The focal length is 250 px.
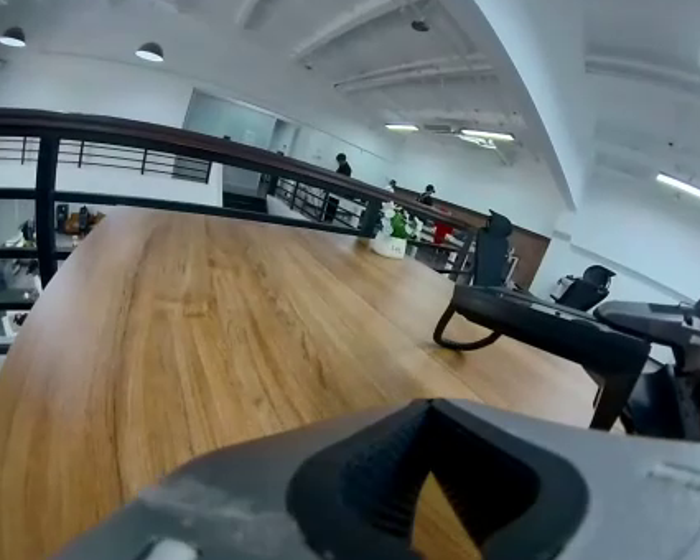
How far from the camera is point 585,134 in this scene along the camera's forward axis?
2.13 metres

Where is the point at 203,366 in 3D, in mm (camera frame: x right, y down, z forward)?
(-153, 87, 245)

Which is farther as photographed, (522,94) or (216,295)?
(522,94)

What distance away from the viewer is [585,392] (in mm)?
326

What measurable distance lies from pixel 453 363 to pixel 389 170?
273.30 inches

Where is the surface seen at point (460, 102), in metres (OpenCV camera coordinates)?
(2.042, -3.651, 4.010)

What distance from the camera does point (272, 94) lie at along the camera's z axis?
493.4 cm

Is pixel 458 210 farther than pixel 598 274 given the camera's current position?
Yes

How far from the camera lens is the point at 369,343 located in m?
0.36

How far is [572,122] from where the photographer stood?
1.82 metres

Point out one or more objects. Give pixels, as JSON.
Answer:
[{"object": "telephone", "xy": [537, 320]}]

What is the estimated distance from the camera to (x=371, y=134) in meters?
6.14

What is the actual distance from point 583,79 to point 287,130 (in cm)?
599.1

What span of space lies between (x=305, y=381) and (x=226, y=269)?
28.8 cm

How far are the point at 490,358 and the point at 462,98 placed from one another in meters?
5.37

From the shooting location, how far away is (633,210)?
8.255 ft

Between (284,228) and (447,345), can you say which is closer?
(447,345)

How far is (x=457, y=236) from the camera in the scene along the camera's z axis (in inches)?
97.45
